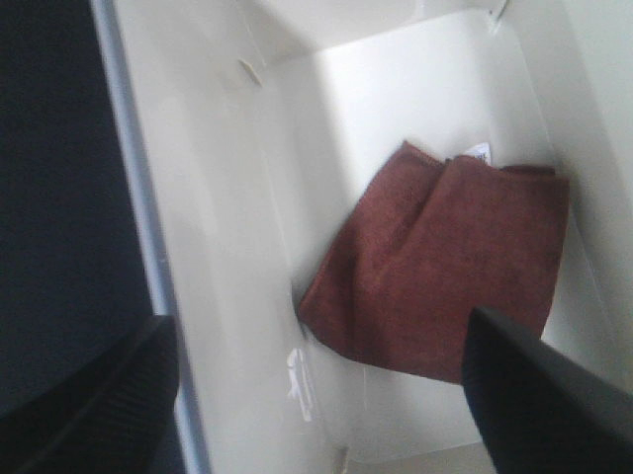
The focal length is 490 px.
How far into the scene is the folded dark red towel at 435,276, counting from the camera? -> About 34.0cm.
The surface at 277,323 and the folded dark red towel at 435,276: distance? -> About 11.3cm.
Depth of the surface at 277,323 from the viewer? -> About 31.3cm.
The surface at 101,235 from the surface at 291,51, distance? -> About 21.5cm.
